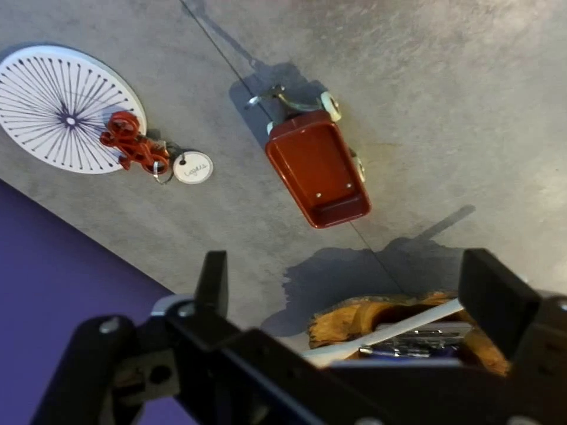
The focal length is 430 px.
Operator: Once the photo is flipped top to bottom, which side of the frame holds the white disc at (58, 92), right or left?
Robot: left
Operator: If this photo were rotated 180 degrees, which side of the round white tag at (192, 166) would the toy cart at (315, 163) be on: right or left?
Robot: left
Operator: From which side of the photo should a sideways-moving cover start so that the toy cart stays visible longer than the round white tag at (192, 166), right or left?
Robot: left
